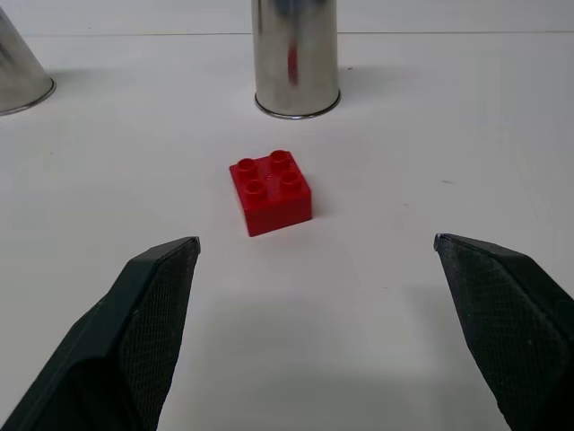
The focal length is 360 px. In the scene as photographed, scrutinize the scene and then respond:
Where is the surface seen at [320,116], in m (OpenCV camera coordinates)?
(0.027, -0.067, 0.244)

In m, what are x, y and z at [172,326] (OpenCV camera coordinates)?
(-0.025, 0.026, 0.080)

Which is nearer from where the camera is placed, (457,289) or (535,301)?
(535,301)

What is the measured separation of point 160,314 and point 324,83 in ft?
0.653

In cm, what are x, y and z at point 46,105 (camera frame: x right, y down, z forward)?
(-18.2, -8.4, 27.2)

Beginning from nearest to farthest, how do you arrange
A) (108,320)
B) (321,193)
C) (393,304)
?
(108,320), (393,304), (321,193)

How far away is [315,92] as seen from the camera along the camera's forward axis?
235 mm

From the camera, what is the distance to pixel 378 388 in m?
0.107

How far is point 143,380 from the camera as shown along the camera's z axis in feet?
0.211

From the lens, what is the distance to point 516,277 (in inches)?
2.76

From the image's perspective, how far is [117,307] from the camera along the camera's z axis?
6.4 centimetres

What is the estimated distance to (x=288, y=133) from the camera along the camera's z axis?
0.761ft

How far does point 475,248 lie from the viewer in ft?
0.278

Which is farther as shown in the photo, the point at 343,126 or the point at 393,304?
the point at 343,126

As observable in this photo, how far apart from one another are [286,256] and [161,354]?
9.4cm

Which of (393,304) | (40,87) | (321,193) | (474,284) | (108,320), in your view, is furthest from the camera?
(40,87)

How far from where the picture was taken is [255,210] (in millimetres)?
160

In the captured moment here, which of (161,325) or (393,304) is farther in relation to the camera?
(393,304)

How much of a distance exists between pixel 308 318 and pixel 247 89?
0.197 m

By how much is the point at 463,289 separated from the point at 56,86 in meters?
0.332

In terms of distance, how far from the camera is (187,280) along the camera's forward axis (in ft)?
0.315

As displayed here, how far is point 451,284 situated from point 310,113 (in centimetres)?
17.4

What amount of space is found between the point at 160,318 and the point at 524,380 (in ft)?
0.236
